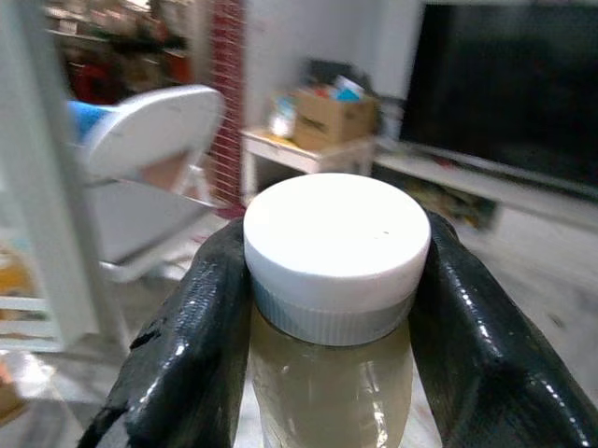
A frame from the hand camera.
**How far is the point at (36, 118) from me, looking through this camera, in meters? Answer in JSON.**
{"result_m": 0.585}

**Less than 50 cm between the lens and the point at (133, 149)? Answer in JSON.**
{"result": false}

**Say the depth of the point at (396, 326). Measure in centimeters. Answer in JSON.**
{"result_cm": 7.5}

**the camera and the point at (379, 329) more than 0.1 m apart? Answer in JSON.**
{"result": false}

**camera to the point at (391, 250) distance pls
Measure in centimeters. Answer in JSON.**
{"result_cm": 6.6}

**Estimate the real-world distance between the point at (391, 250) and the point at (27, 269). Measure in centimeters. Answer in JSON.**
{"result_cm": 77.0}

